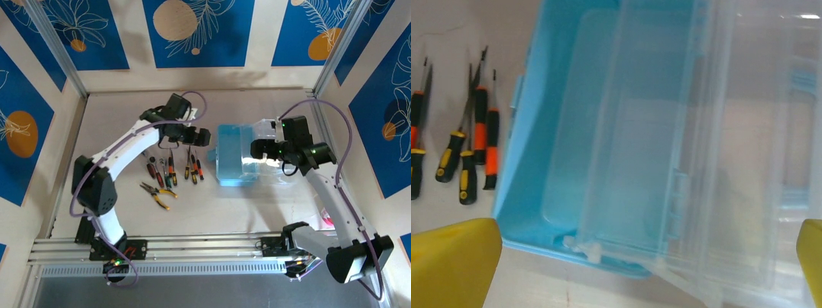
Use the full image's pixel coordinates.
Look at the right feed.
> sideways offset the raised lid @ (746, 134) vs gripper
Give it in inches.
Right: 3.8 in
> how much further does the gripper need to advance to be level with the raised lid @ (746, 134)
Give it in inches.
7.5 in
